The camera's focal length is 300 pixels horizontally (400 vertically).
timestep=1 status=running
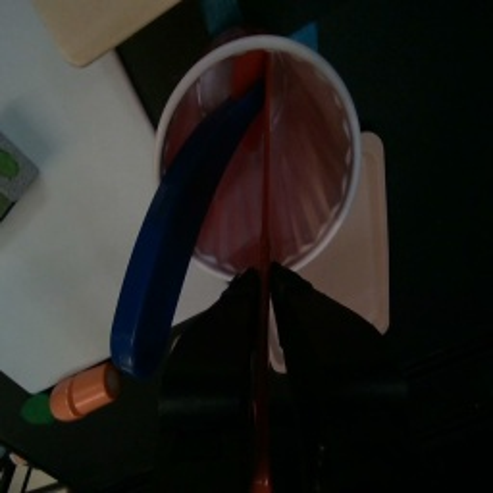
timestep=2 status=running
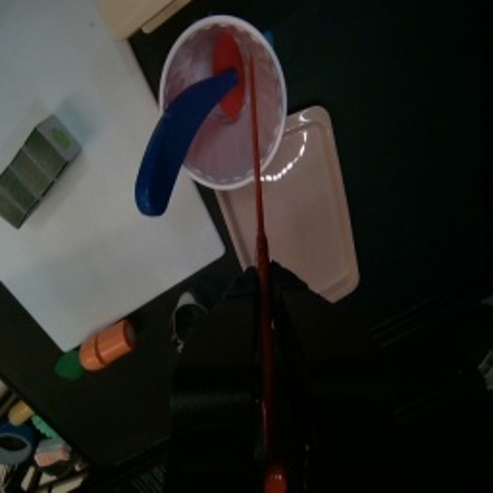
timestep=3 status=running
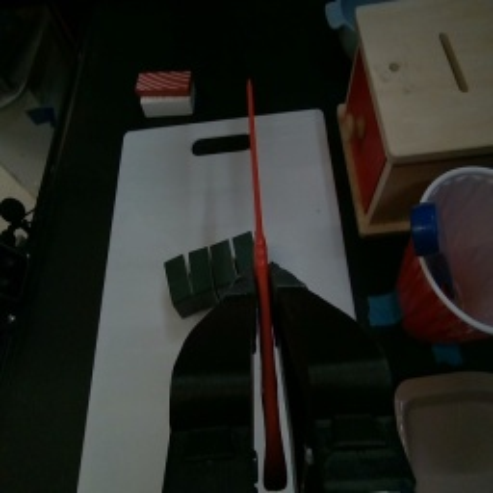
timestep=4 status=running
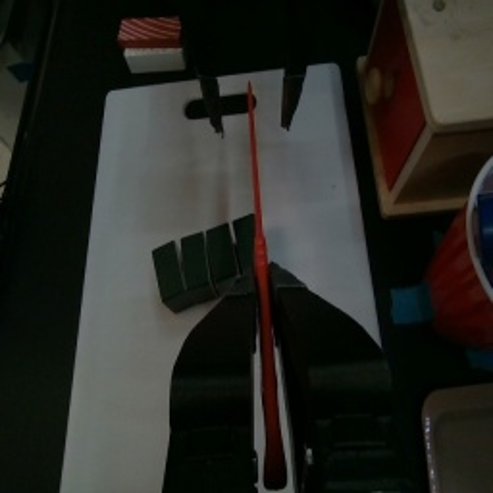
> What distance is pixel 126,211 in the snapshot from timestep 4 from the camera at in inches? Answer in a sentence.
Seen from the camera, pixel 126,211 in the snapshot from timestep 4 lies at a depth of 12.9 inches.
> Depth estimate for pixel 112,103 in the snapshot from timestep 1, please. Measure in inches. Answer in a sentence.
The estimated depth of pixel 112,103 in the snapshot from timestep 1 from the camera is 9.1 inches.
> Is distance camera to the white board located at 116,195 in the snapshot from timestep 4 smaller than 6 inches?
Nope
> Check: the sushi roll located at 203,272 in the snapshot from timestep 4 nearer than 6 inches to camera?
Nope
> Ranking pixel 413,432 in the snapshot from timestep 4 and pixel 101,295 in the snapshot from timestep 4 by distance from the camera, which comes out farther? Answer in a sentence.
Looking at pixel 413,432 in the snapshot from timestep 4 and pixel 101,295 in the snapshot from timestep 4, the one further back is pixel 101,295 in the snapshot from timestep 4.
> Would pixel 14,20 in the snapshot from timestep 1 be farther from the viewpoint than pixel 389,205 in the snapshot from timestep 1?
Nope
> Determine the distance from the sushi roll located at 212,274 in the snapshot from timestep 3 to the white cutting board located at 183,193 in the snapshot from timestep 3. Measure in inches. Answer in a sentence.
The vector from the sushi roll located at 212,274 in the snapshot from timestep 3 to the white cutting board located at 183,193 in the snapshot from timestep 3 has a length of 4.4 inches.
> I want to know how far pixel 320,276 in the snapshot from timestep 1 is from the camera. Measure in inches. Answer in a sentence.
The estimated depth of pixel 320,276 in the snapshot from timestep 1 from the camera is 13.4 inches.
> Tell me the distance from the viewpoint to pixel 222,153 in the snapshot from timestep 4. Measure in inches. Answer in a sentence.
The distance between the lens and pixel 222,153 in the snapshot from timestep 4 is 13.4 inches.
